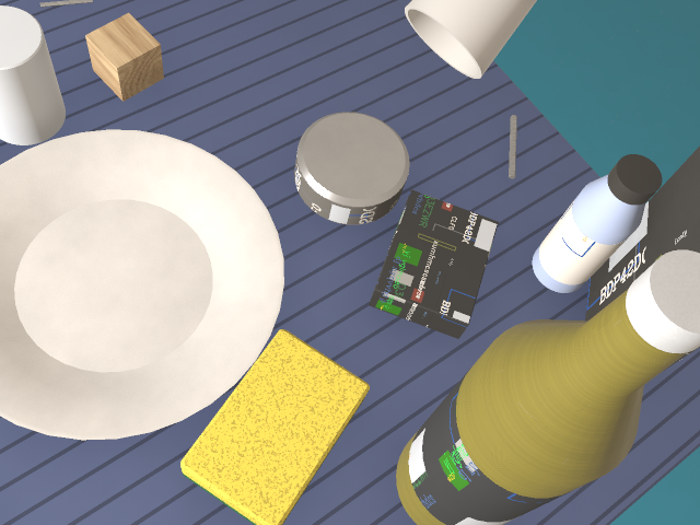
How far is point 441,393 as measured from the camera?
1.773 ft

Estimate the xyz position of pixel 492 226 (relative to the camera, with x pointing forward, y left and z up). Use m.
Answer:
(0.575, -0.106, 0.026)

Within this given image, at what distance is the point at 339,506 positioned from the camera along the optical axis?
49.6 cm

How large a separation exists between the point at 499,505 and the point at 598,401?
4.53 inches

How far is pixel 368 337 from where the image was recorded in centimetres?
55.2

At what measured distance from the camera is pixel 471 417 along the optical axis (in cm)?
35.3

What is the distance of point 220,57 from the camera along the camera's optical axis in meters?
0.646

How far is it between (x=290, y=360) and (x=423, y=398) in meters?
0.099

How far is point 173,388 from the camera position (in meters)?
0.502

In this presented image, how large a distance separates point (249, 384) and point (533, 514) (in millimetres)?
205

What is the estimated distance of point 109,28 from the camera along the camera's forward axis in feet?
1.945

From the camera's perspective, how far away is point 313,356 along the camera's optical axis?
1.680 ft

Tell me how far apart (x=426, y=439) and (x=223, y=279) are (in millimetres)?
194

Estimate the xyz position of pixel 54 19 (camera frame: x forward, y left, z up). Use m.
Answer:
(0.639, 0.242, 0.199)

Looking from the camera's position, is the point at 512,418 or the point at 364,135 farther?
the point at 364,135

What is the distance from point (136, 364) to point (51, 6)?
1.065 feet

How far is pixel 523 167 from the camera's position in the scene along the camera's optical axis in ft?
2.097

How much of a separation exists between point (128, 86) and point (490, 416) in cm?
40.7

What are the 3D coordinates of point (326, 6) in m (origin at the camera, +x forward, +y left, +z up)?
(0.689, 0.021, 0.227)
